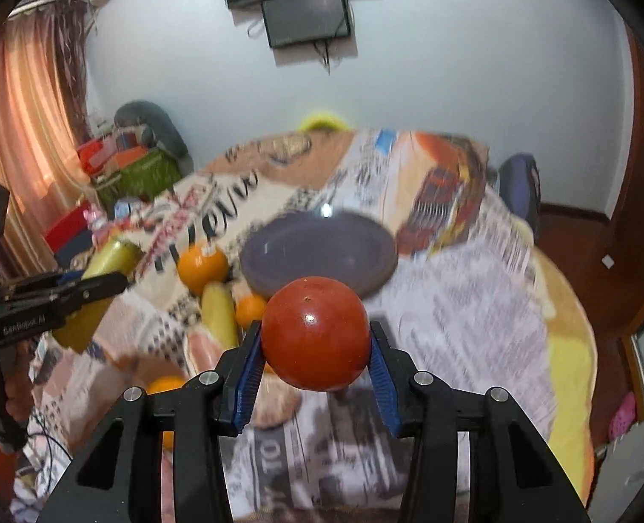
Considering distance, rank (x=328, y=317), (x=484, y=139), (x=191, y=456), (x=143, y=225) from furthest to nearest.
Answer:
(x=484, y=139), (x=143, y=225), (x=328, y=317), (x=191, y=456)

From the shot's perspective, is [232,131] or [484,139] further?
[232,131]

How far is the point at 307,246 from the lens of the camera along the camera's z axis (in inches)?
13.67

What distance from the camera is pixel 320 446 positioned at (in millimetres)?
164

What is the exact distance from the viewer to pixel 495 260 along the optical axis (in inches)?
10.78

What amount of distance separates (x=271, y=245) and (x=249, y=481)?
28.1cm

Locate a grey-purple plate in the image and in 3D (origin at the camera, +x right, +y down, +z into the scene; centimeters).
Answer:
[318,253], at (-0.4, -1.1, 33.4)

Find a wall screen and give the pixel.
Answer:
(306, 19)

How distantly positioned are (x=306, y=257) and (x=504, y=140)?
1.400 meters

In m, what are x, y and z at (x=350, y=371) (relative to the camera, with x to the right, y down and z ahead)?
(0.011, 0.043, 0.095)

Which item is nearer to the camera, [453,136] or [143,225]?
[143,225]

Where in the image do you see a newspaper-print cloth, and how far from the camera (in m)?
(469, 305), 0.239 m

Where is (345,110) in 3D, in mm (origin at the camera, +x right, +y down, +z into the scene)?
(122, -765, 1171)

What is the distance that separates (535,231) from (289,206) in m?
1.296

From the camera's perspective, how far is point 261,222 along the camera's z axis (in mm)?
419

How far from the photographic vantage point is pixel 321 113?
1205mm

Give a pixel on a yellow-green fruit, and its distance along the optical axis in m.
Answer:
(219, 315), 0.238 m

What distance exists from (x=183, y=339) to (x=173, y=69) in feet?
5.405

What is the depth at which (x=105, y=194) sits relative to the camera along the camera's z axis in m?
1.186

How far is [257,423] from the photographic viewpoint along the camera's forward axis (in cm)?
16.5

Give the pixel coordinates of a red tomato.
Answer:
(315, 332)

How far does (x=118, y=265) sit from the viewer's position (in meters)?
0.159
